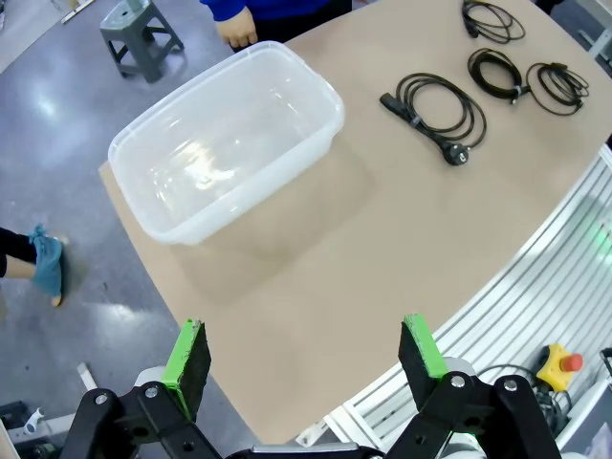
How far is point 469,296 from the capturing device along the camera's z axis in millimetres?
499

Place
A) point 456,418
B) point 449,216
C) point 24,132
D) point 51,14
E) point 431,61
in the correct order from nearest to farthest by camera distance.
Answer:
point 456,418, point 449,216, point 431,61, point 24,132, point 51,14

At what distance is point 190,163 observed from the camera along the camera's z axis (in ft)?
1.867

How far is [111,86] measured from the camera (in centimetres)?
177.9

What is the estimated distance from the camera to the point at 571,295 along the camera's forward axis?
2.052ft

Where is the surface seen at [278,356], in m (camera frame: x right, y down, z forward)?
(-0.038, 0.178, 0.493)

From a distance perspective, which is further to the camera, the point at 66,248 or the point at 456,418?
the point at 66,248

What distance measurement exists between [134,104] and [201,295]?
1674 millimetres

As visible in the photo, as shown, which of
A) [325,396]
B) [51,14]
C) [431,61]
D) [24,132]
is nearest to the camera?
[325,396]

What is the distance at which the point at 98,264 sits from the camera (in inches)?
58.29

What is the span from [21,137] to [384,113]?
8.056 feet

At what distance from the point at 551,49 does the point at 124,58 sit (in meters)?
2.192

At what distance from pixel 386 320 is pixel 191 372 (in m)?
0.425

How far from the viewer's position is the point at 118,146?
463 mm

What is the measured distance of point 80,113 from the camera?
174.8 centimetres

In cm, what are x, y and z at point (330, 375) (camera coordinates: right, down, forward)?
(3.8, 20.4, 48.2)

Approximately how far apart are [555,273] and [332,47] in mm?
696

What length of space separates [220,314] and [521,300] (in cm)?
60.3

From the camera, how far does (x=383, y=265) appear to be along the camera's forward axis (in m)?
0.520

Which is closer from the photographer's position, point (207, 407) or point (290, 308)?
point (290, 308)

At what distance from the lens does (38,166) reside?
1671 millimetres

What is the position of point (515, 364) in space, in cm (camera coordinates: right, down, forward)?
(44.3, 26.9, 59.8)

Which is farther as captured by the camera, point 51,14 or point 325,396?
point 51,14
